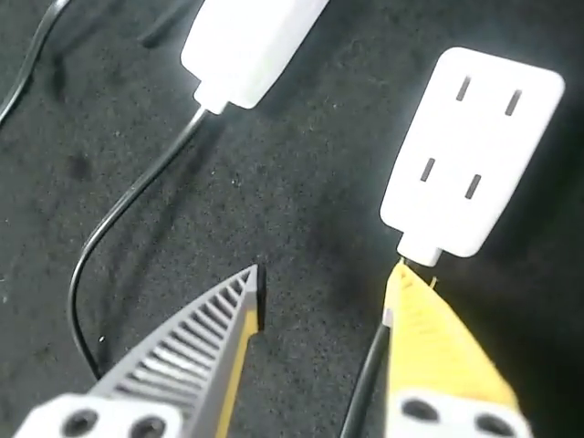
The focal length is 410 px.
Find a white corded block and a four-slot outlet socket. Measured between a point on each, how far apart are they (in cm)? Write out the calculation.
White corded block: at (251, 41), depth ≈ 13.0 cm
Four-slot outlet socket: at (470, 151), depth ≈ 10.5 cm
Difference across the image ≈ 6.9 cm
Depth difference = 13.0 - 10.5 = 2.5 cm
Straight-line distance = √(difference across the image² + depth difference²) = √(6.9² + 2.5²) = 7.3 cm
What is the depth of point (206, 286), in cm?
15.8
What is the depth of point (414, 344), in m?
0.09
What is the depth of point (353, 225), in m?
0.14
